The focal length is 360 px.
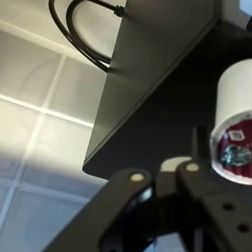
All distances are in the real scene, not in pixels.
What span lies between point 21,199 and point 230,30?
337 millimetres

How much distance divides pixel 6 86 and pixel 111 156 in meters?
0.234

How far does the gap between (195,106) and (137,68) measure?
0.074 metres

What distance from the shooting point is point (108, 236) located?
9.5 cm

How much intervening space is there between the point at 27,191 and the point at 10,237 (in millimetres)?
50

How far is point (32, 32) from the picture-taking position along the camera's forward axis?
1.733ft

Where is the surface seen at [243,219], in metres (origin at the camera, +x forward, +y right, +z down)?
(0.088, 0.030, 0.024)

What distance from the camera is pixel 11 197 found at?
1.407ft

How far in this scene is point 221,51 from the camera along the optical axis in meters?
0.178

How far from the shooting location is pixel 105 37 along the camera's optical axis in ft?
1.852

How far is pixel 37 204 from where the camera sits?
0.438 m

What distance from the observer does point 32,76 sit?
500 mm

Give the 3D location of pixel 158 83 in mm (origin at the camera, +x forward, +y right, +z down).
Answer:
(215, 19, -25)

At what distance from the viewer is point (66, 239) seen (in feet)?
0.311

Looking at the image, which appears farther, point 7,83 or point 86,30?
point 86,30

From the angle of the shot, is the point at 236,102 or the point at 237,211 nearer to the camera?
the point at 237,211

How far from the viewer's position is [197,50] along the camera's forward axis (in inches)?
7.18

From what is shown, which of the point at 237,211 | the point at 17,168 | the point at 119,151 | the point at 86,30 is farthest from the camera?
the point at 86,30

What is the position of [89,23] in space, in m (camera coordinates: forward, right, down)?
(0.561, -0.055, -0.157)

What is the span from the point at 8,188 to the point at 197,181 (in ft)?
1.162

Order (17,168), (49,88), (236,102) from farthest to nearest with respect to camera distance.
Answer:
(49,88) → (17,168) → (236,102)

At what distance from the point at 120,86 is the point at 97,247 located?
0.751 ft

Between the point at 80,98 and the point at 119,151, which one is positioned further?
the point at 80,98
